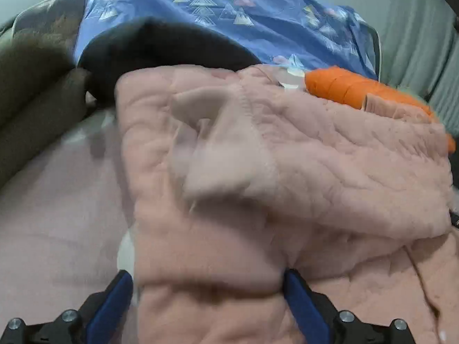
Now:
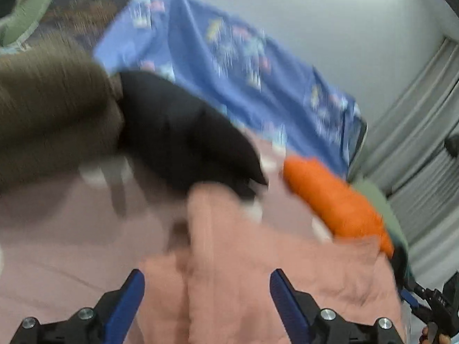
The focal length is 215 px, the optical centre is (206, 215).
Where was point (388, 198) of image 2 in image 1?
[427, 101]
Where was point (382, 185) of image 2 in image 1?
[417, 90]
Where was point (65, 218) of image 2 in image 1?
[47, 182]
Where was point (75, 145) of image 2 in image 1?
[45, 117]
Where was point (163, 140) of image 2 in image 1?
[114, 68]
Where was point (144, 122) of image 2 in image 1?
[98, 67]
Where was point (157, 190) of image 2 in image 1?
hidden
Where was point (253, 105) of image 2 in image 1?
[254, 43]
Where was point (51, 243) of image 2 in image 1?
[33, 208]
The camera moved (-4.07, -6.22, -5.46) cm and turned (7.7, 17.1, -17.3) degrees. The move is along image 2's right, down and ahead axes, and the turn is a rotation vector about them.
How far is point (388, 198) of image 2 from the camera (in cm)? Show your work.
Same point in image 1: (427, 101)
Lens distortion: too large to triangulate
Depth ≈ 106.5 cm
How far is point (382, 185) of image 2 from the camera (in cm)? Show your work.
Same point in image 1: (417, 90)
Lens distortion: too large to triangulate
Depth ≈ 112.6 cm
